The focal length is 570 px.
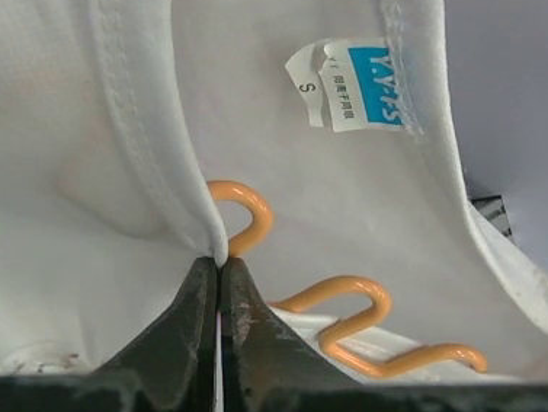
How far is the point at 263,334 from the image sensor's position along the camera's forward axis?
9.4cm

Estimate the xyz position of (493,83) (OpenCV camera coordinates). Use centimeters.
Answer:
(26.7, -15.0, 71.2)

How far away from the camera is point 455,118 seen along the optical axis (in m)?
0.757

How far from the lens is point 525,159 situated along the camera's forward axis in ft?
2.358

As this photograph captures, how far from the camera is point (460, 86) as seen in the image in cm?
74.1

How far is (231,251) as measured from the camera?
0.503ft

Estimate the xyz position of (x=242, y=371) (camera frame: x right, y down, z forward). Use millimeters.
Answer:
(-5, 23, 79)

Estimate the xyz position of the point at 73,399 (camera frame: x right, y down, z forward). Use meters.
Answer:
(-0.012, 0.011, 0.033)

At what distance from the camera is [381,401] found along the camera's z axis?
34 mm

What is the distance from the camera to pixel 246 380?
7.5cm

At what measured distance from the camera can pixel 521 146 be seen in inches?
28.22

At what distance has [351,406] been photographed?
0.110ft
